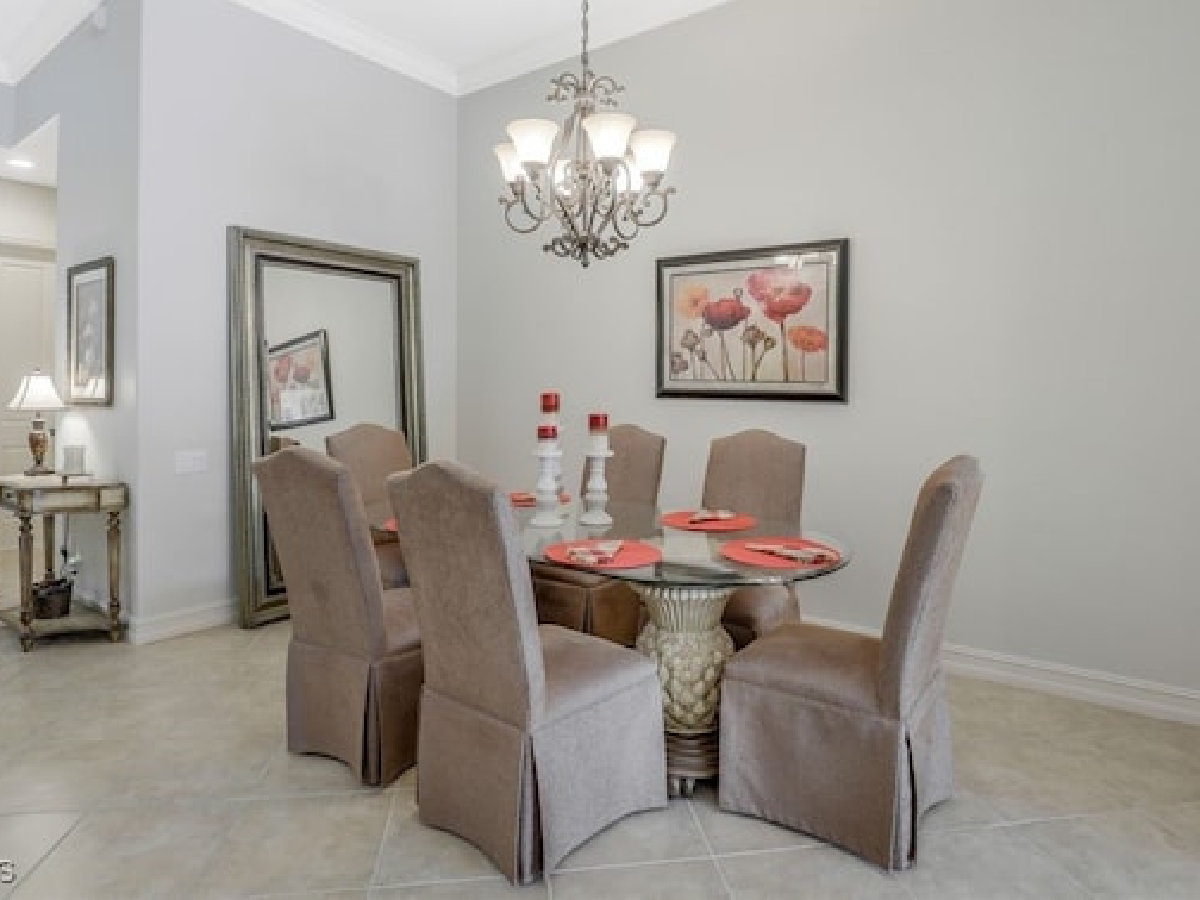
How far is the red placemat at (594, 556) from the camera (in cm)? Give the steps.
Endpoints: (543, 554), (660, 554)
Actual size ≈ 35.6 cm
Size in the image = 660 − 543 = 117 px
Focal length ≈ 750 px
Depth = focal length × actual size / size in the image = 750 × 35.6 / 117 = 228.2 cm
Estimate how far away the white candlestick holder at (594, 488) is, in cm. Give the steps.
Endpoints: (596, 450), (596, 526)
Actual size ≈ 29.7 cm
Size in the image = 526 − 450 = 76 px
Depth = focal length × actual size / size in the image = 750 × 29.7 / 76 = 293.1 cm
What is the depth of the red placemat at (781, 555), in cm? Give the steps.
Endpoints: (720, 552), (840, 552)
Actual size ≈ 36.4 cm
Size in the image = 840 − 720 = 120 px
Depth = focal length × actual size / size in the image = 750 × 36.4 / 120 = 227.5 cm
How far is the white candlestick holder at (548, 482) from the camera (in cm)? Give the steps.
Endpoints: (546, 439), (546, 527)
Actual size ≈ 33.5 cm
Size in the image = 527 − 439 = 88 px
Depth = focal length × actual size / size in the image = 750 × 33.5 / 88 = 285.5 cm
